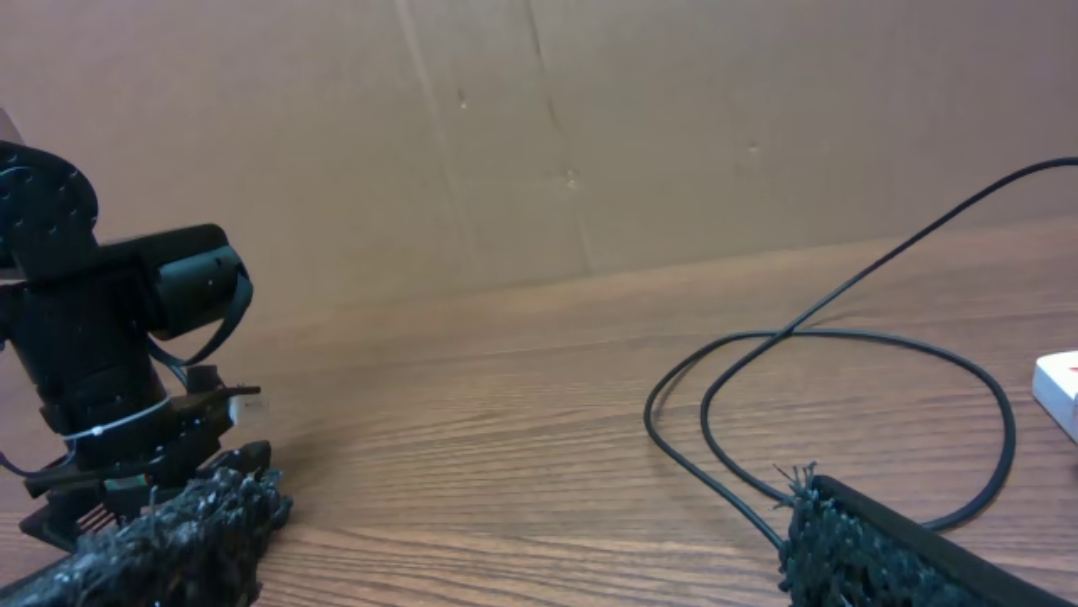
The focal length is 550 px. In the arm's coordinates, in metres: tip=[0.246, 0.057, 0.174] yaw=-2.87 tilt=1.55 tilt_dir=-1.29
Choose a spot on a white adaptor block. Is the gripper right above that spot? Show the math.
White adaptor block: pixel (1056, 365)
Going straight down, the gripper lands: below the image
Offset right in the image ≈ 0.253 m
Offset up in the image ≈ 0.186 m
Image right, in the arm's axes = (cos(yaw), sin(yaw)) = (cos(-2.87), sin(-2.87)) = (-0.963, -0.268)
Image up, in the arm's axes = (-sin(yaw), cos(yaw)) = (0.268, -0.963)
Move = offset right × image right + offset up × image up = 0.253 × (-0.963, -0.268) + 0.186 × (0.268, -0.963) = (-0.194, -0.247) m
New position = tip + move = (0.246, 0.057) + (-0.194, -0.247) = (0.052, -0.190) m
Length of the move = √((-0.194)² + (-0.247)²) = 0.314 m
Lined up (within 0.02 m)? 0.314 ≥ 0.02, so no
